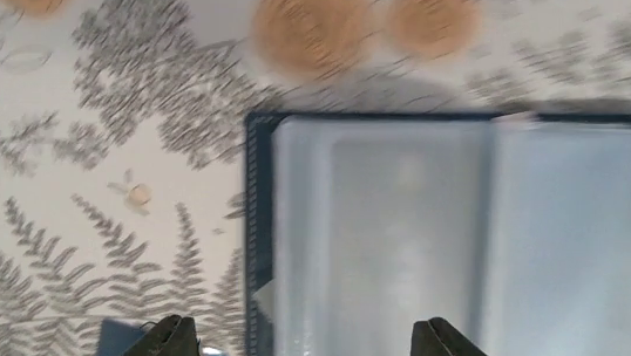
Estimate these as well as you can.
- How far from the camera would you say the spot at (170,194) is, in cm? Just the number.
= 19.3
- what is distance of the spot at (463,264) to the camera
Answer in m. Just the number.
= 0.189
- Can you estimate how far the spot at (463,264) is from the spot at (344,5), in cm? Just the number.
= 10.3
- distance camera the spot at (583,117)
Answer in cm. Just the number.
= 17.7
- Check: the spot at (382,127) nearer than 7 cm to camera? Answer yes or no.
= no
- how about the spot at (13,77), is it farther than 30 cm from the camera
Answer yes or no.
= no
